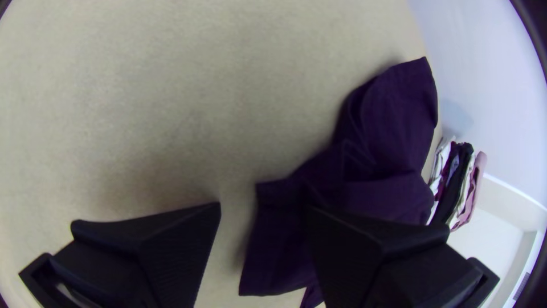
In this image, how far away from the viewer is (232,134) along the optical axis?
108 millimetres

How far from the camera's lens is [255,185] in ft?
0.407

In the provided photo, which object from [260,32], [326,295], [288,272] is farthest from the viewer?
[288,272]

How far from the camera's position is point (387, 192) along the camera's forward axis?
0.132m

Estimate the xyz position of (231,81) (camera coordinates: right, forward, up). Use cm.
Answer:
(-1.5, 9.9, 4.1)

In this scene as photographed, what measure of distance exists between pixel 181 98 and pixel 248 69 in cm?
4.0

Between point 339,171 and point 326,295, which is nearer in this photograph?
point 326,295

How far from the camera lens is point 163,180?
9.5 centimetres

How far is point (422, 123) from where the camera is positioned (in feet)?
0.536

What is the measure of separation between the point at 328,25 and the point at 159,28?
0.386ft

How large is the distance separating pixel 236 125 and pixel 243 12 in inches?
2.63

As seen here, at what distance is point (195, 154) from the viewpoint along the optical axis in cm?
10.0

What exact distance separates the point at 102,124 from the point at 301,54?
4.82 inches

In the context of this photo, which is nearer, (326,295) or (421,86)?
(326,295)

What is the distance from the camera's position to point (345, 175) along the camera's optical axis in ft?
0.446

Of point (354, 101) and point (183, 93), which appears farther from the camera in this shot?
point (354, 101)

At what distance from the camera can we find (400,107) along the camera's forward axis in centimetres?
15.2

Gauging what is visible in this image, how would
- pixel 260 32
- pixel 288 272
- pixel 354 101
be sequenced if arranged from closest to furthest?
1. pixel 260 32
2. pixel 288 272
3. pixel 354 101

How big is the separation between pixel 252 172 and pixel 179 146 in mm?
47

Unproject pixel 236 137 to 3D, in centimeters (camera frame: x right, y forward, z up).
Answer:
(-1.3, 10.9, 1.2)

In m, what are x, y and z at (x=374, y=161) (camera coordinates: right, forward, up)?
(0.096, 0.145, -0.003)

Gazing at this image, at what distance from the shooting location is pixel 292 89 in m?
0.118

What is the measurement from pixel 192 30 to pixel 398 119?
0.180 m
